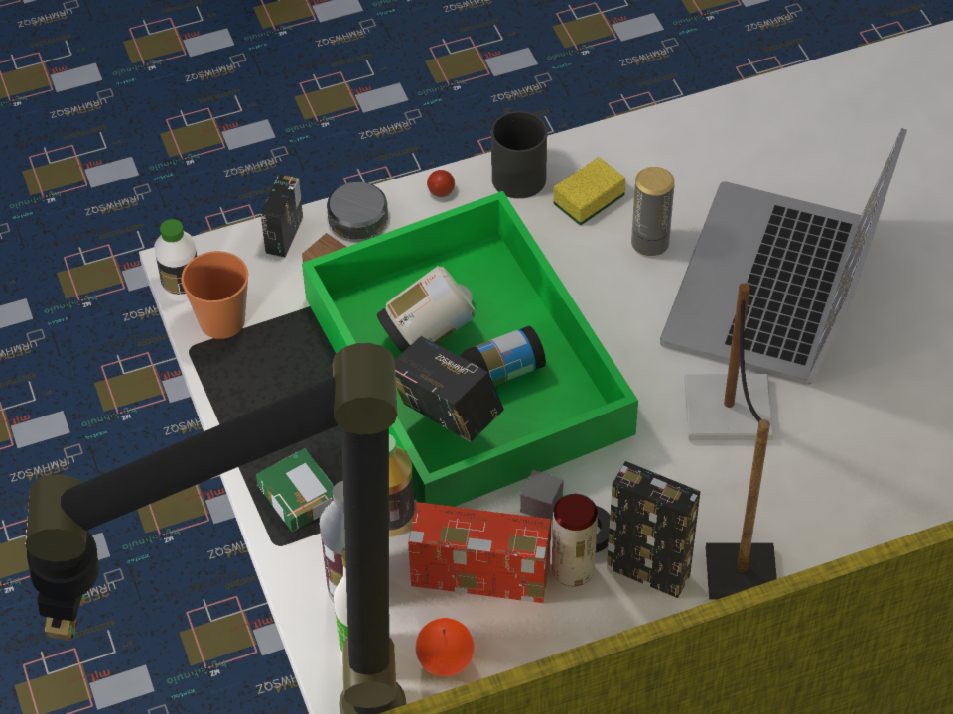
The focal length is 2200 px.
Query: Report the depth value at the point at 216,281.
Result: 2.98 m
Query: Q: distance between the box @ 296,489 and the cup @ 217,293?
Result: 0.35 m
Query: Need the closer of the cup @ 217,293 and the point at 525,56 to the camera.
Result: the cup @ 217,293
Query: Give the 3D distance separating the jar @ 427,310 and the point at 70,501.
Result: 0.80 m
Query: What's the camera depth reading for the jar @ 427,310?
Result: 2.88 m
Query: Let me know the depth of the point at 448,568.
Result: 2.68 m
